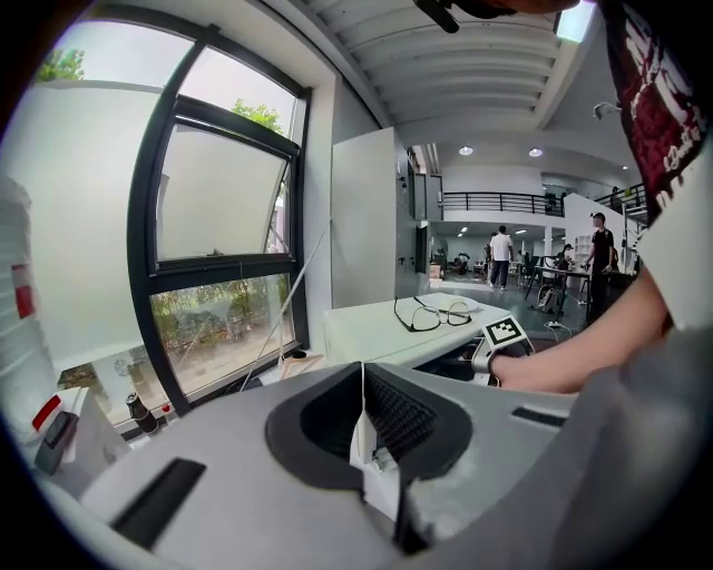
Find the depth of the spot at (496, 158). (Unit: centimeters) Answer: The camera is 401.6cm from the spot at (496, 158).
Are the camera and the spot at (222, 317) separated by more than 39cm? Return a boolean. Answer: true
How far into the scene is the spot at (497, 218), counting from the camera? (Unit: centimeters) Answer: Maybe 451.9cm.
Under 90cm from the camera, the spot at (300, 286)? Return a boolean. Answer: false
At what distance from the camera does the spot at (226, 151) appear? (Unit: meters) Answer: 0.671m, roughly.
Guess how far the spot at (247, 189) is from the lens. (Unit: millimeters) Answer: The camera is 901mm from the spot at (247, 189).
